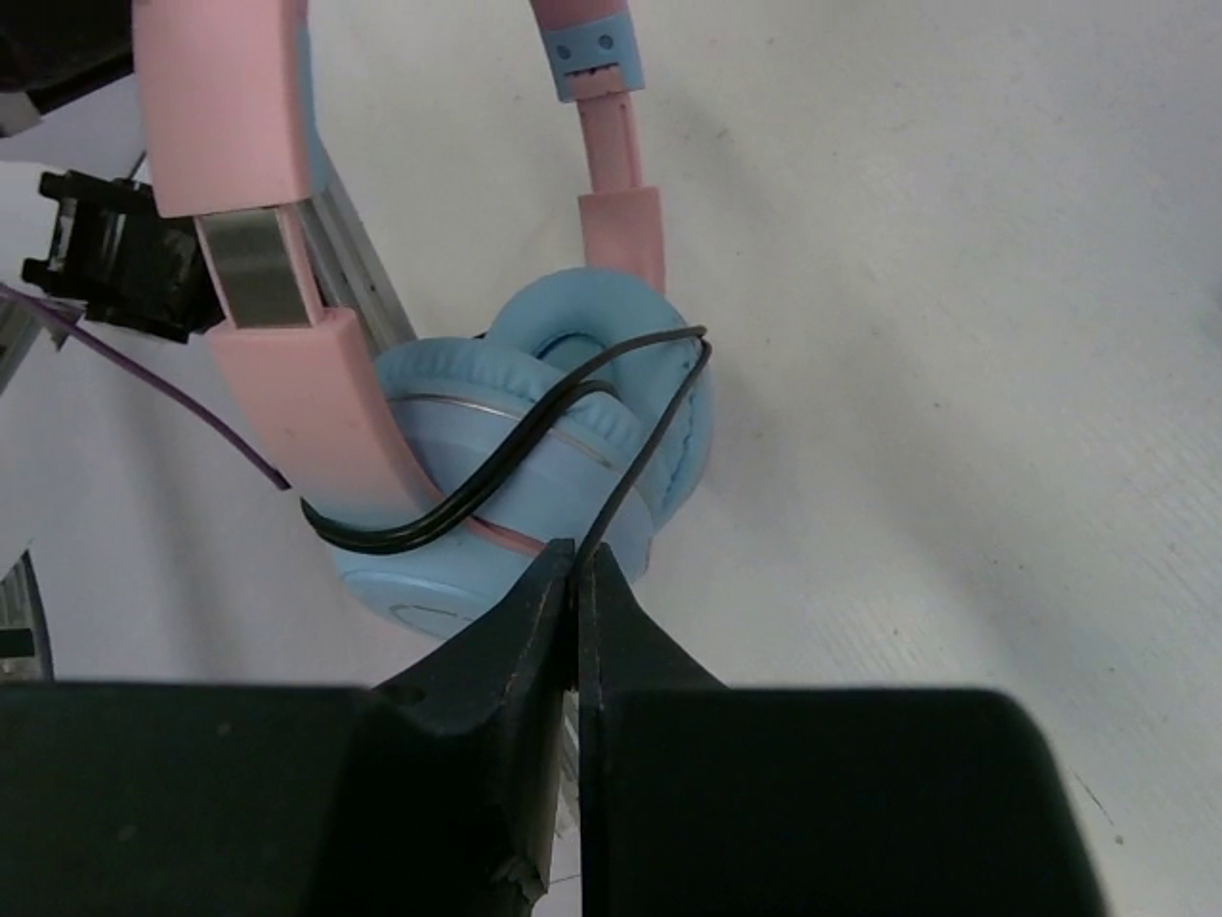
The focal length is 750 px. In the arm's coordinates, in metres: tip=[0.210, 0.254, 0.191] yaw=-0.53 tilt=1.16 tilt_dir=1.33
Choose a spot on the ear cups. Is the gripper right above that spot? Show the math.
Ear cups: pixel (554, 478)
Where the gripper would land: (840, 582)
Offset right in the image ≈ -0.007 m
Offset up in the image ≈ 0.016 m
Image right, in the arm's axes = (cos(yaw), sin(yaw)) = (cos(-0.53), sin(-0.53)) = (0.863, -0.506)
Image up, in the arm's axes = (-sin(yaw), cos(yaw)) = (0.506, 0.863)
Move = offset right × image right + offset up × image up = -0.007 × (0.863, -0.506) + 0.016 × (0.506, 0.863) = (0.002, 0.017) m
Goal = tip + move = (0.210, 0.254) + (0.002, 0.017) = (0.212, 0.271) m
Distance to move = √(0.002² + 0.017²) = 0.017 m
Lined up (within 0.02 m)? 0.017 < 0.02, so yes
